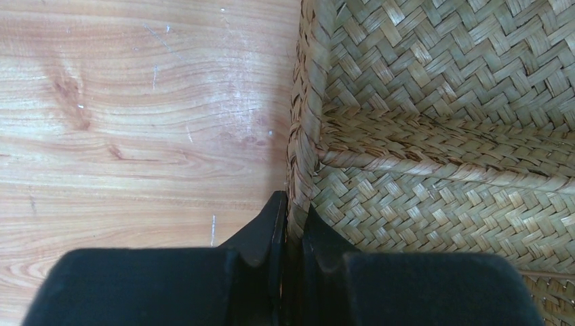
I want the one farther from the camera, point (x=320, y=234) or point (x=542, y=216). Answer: point (x=542, y=216)
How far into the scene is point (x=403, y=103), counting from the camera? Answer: 13.7 cm
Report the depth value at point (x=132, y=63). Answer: 13.1 cm
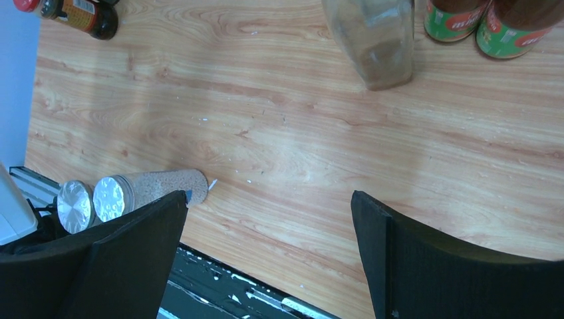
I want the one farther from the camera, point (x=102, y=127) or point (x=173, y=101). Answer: point (x=102, y=127)
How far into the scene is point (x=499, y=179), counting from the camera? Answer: 29.8 cm
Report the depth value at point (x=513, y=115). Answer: 29.2 cm
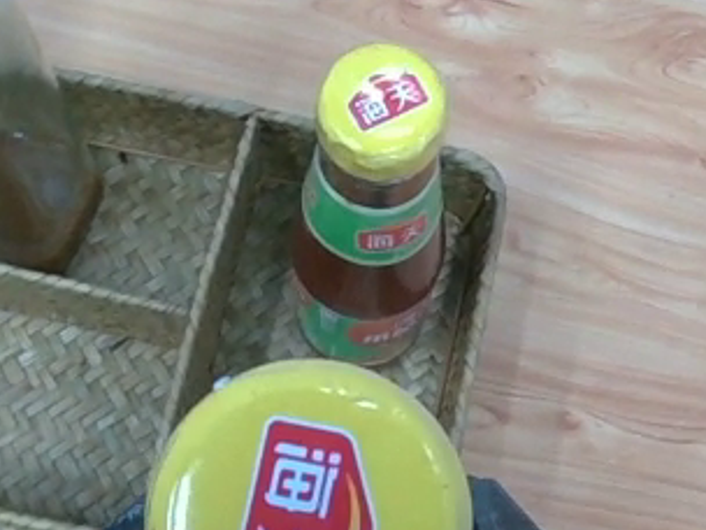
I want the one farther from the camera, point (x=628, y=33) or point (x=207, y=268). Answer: point (x=628, y=33)
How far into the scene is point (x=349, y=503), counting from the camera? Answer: 9.5 cm
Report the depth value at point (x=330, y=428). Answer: 9.7 cm
